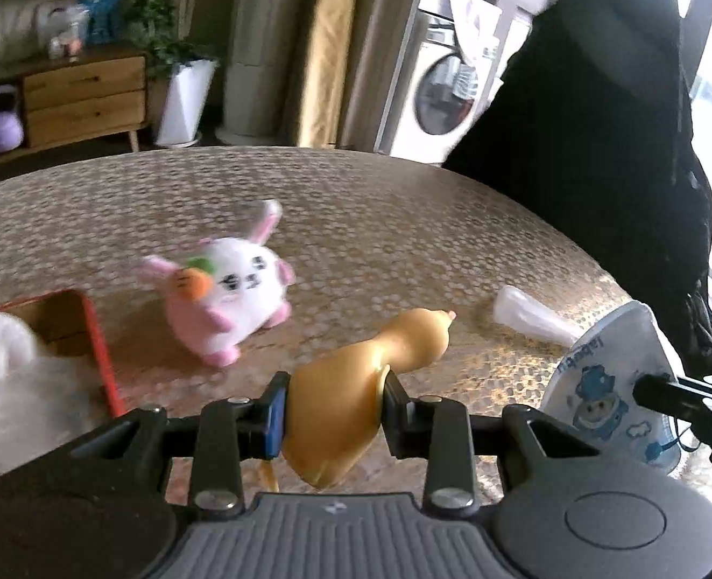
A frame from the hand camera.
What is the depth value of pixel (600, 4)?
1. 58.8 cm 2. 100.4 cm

1. 58.8 cm

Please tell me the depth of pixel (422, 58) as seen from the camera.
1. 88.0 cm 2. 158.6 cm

2. 158.6 cm

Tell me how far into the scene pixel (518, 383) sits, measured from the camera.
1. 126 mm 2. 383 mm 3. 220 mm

2. 383 mm

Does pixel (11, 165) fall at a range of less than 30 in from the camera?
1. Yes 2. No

2. No

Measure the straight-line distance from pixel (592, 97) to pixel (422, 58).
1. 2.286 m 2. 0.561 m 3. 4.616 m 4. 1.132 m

4. 1.132 m

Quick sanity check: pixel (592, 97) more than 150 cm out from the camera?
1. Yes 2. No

2. No

